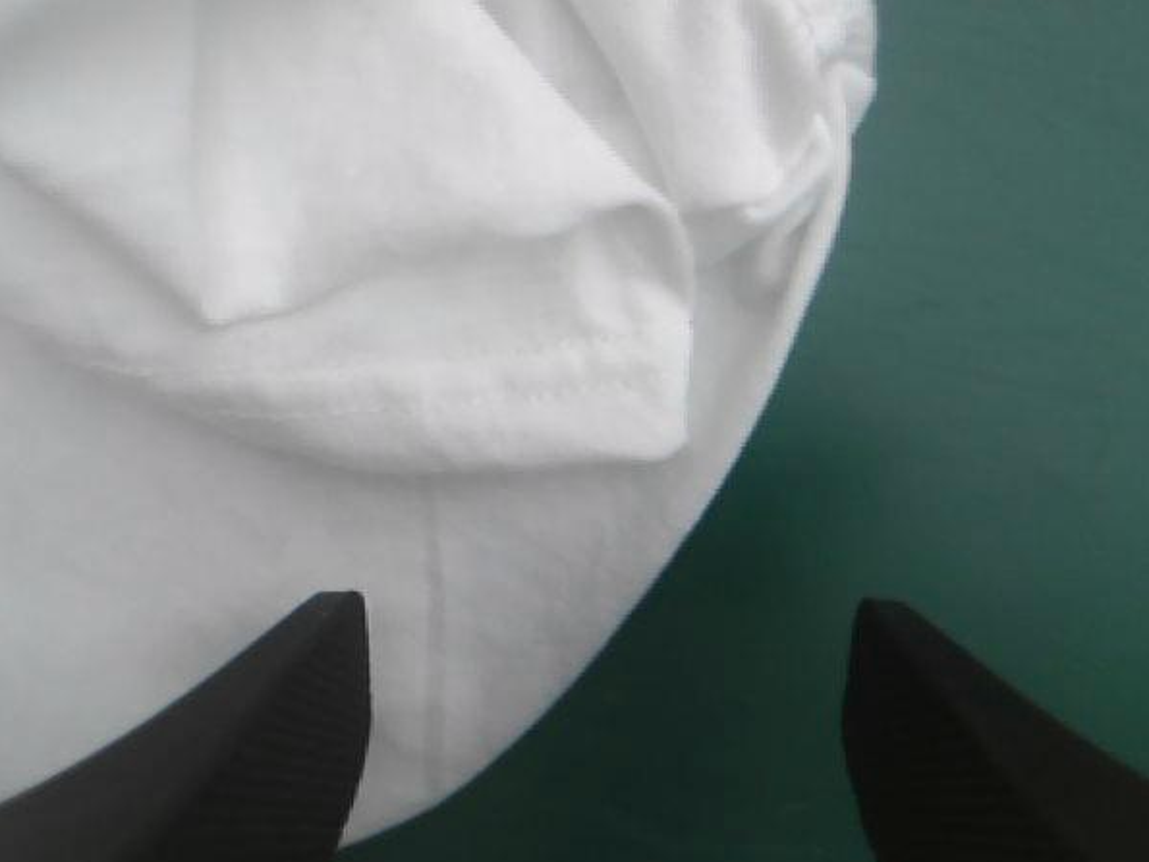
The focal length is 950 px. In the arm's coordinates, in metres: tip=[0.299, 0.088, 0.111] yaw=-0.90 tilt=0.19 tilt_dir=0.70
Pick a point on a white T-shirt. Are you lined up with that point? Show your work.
White T-shirt: at (367, 283)
Spot straight below the gripper: (608, 596)
Error right in the image ≈ -0.033 m
Error up in the image ≈ 0.047 m
Image right, in the arm's axes = (cos(yaw), sin(yaw)) = (cos(-0.90), sin(-0.90)) = (0.622, -0.783)
Image up, in the arm's axes = (-sin(yaw), cos(yaw)) = (0.783, 0.622)
Move = error right × image right + error up × image up = -0.033 × (0.622, -0.783) + 0.047 × (0.783, 0.622) = (0.016, 0.055) m
Target = tip + move = (0.299, 0.088) + (0.016, 0.055) = (0.315, 0.143) m
Distance to move = √(0.016² + 0.055²) = 0.057 m
Lined up (within 0.02 m)? 0.057 ≥ 0.02, so no
